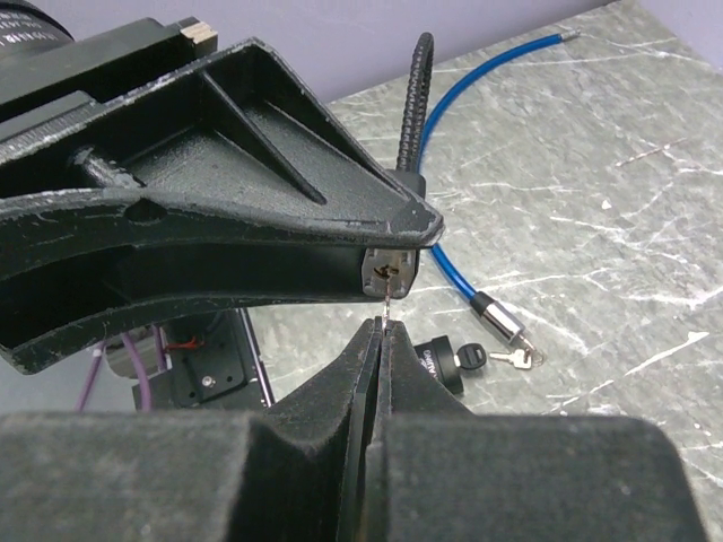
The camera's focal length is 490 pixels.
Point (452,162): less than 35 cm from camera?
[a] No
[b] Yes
a
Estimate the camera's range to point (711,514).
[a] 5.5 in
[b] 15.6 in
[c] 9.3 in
b
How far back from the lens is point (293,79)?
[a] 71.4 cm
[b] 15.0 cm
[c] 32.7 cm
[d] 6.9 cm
b
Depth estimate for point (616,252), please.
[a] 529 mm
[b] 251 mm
a
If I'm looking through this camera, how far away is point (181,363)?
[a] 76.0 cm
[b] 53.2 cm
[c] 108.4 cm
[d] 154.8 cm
b
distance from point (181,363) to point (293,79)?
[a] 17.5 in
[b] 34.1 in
a
